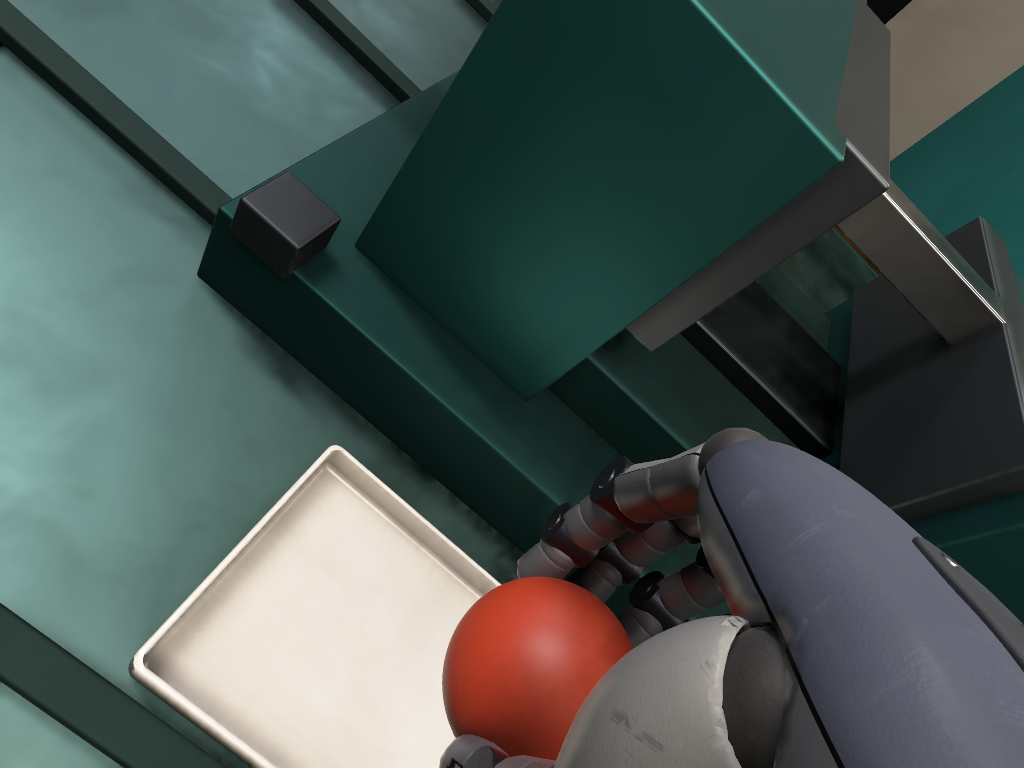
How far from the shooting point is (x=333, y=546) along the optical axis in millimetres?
325

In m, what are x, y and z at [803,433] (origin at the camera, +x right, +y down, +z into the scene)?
(0.192, 0.033, 0.420)

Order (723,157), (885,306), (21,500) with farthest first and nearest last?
(885,306), (21,500), (723,157)

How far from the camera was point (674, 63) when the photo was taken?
0.23 meters

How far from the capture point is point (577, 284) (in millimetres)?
300

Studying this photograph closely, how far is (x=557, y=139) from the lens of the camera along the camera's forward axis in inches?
10.27

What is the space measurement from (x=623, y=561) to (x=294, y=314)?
22.4 cm

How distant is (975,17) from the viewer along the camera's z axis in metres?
2.89

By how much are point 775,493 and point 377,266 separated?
27.9 centimetres

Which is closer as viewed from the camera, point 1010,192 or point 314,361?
point 314,361

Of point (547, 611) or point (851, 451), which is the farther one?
point (851, 451)

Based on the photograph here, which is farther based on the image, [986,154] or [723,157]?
[986,154]

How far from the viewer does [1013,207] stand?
124.6 cm

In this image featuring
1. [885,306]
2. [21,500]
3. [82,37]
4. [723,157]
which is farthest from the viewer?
[885,306]

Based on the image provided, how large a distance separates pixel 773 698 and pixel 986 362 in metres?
0.35

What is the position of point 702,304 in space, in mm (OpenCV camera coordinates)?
(90, -38, 302)

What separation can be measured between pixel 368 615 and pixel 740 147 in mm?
269

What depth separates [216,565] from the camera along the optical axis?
294 millimetres

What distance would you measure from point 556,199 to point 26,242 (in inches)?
10.25

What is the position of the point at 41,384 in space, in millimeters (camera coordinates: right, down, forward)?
(-213, 0, 289)

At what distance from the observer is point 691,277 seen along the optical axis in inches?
10.81

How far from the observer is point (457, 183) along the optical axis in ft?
0.96

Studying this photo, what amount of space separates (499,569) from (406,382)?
0.13 meters
